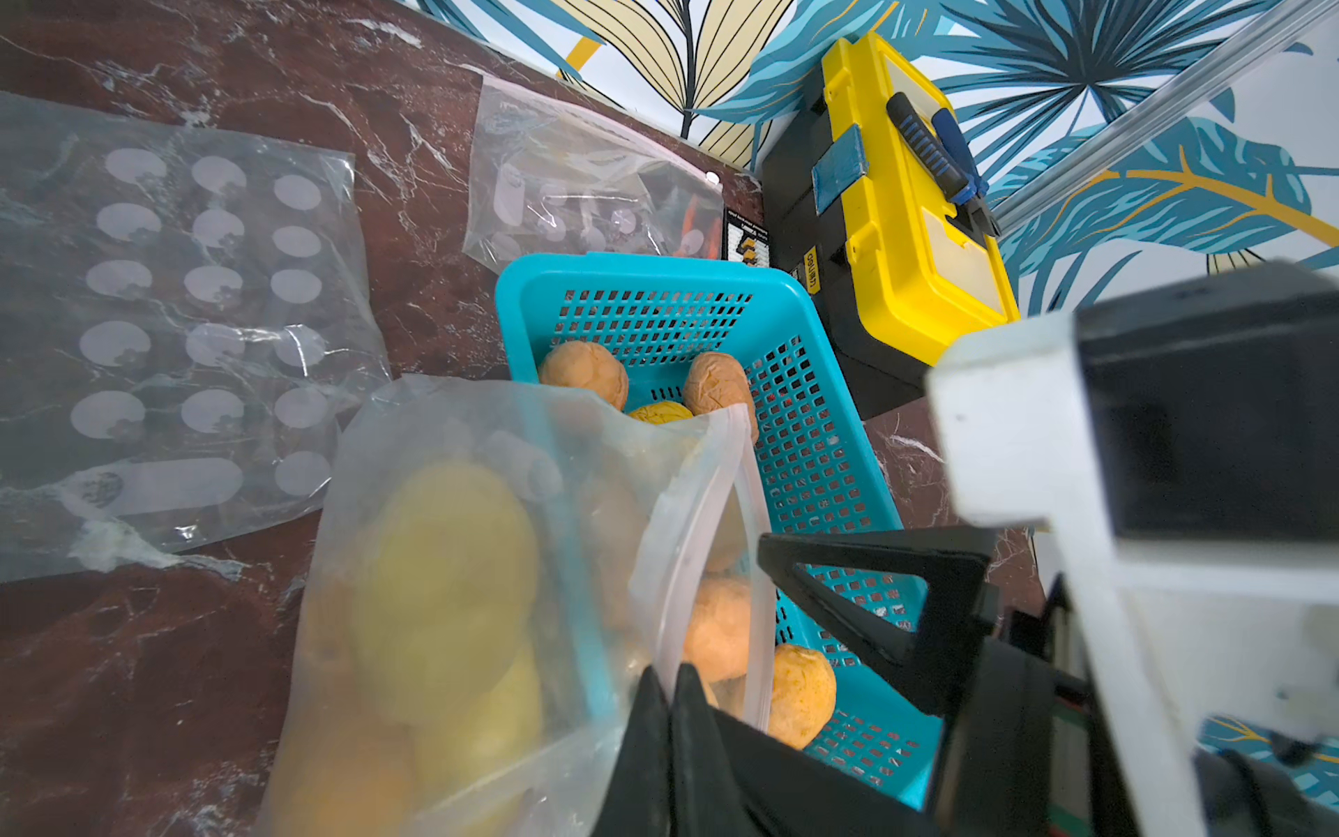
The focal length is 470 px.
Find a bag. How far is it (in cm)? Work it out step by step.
Pixel: (574, 187)
Edge pixels: (470, 172), (721, 193)
Size in pixels = √((721 − 470)² + (193 − 172)²) = 252 px
Real size ≈ 25.3 cm
Depth = focal length × real size ÷ size in pixels = 470 × 25.3 ÷ 252 = 47.2 cm
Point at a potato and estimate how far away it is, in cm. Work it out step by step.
Pixel: (718, 381)
Edge pixels: (688, 373), (753, 404)
Size in pixels = √((753 − 688)² + (404 − 373)²) = 72 px
Real size ≈ 5.9 cm
Depth = focal length × real size ÷ size in pixels = 470 × 5.9 ÷ 72 = 38.5 cm
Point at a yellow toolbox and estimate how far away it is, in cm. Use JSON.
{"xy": [881, 224], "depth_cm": 40.1}
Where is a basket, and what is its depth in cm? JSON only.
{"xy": [657, 309], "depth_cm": 35.5}
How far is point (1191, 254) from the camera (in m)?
0.577
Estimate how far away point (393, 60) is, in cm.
40.4
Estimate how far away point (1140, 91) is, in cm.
60.7
